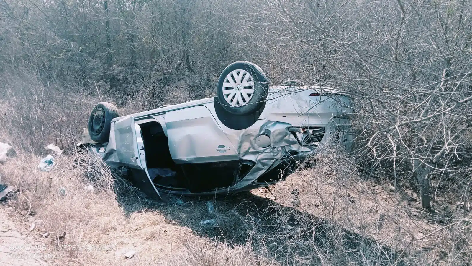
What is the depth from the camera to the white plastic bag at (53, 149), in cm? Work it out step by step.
Opposite edges: (46, 146), (61, 153)
True size across the view ~ 37.4 cm
Size in pixels = sqrt((61 - 46)**2 + (153 - 146)**2) = 17 px
Focal length ~ 330 px
Depth = focal length * true size / size in pixels = 330 * 37.4 / 17 = 726.0 cm
